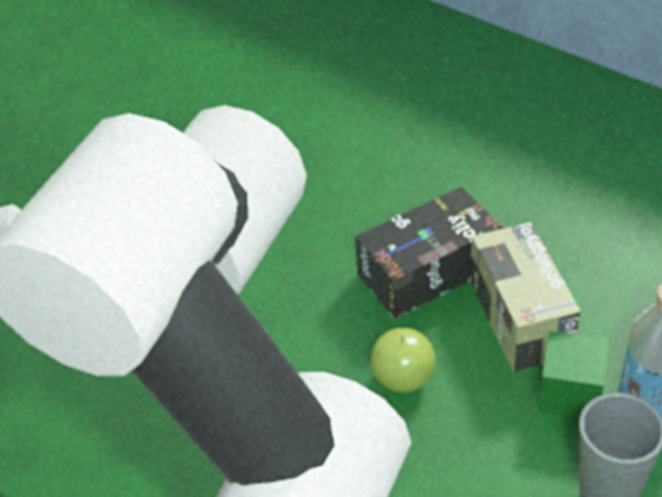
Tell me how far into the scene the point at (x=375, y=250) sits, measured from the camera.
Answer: 110.4 cm
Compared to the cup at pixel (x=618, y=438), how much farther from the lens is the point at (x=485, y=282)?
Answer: 16.0 cm
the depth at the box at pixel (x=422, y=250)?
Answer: 109.9 cm
